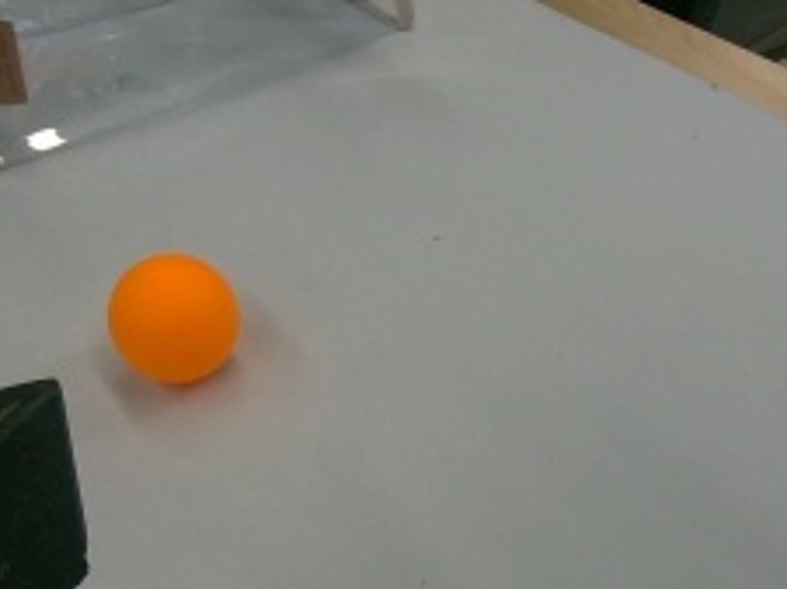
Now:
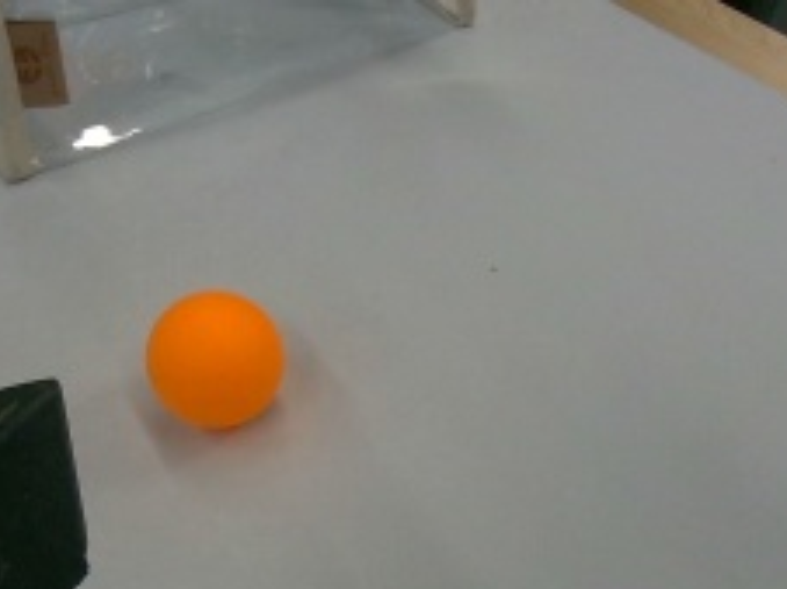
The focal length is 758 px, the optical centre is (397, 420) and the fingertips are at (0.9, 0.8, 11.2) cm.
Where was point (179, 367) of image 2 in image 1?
[139, 326]
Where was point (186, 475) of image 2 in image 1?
[151, 429]
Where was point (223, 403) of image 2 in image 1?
[182, 358]
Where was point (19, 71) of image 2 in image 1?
out of view
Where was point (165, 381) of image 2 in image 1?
[127, 341]
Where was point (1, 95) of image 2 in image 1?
out of view
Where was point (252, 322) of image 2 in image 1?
[208, 282]
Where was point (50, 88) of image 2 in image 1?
[9, 87]
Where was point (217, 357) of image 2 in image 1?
[175, 315]
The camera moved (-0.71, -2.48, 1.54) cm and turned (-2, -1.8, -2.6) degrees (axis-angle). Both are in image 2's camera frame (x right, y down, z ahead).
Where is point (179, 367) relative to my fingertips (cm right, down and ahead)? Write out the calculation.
In image 1: (139, 326)
Lens distortion: small
Corrected for the turn = (139, 326) rotated by (2, 1.8, 2.6) degrees = (169, 289)
Shift in y = 289 − 367 = -78 px
Pixels from centre = 289 − 420 = -131 px
Depth = (focal length × move down − pixels from centre × move ahead) / shift = (758 × (-2.48) − (-131) × 1.54) / (-78) = (-1879.84 − (-201.74)) / (-78) = -1678.1 / (-78) = 21.5 cm
Right of the camera = (x − centre x) × depth / focal length = (179 − 397) × 21.5 / 758 = -6.2 cm
Down from the camera = (y − centre y) × depth / focal length = (367 − 420) × 21.5 / 758 = -1.5 cm
From the fingertips = (right, down, depth) − fingertips = (-6.2, -1.5, 21.5) − (0.9, 0.8, 11.2) = (-7.1, -2.3, 10.3) cm
Between the fingers? no
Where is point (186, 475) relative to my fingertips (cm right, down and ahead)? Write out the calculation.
In image 1: (151, 429)
Lens distortion: small
Corrected for the turn = (151, 429) rotated by (2, 1.8, 2.6) degrees = (177, 392)
Shift in y = 392 − 475 = -83 px
Pixels from centre = 392 − 420 = -28 px
Depth = (focal length × move down − pixels from centre × move ahead) / shift = (758 × (-2.48) − (-28) × 1.54) / (-83) = (-1879.84 − (-43.12)) / (-83) = -1836.72 / (-83) = 22.1 cm
Right of the camera = (x − centre x) × depth / focal length = (186 − 397) × 22.1 / 758 = -6.2 cm
Down from the camera = (y − centre y) × depth / focal length = (475 − 420) × 22.1 / 758 = 1.6 cm
From the fingertips = (right, down, depth) − fingertips = (-6.2, 1.6, 22.1) − (0.9, 0.8, 11.2) = (-7.1, 0.8, 10.9) cm
Between the fingers? no
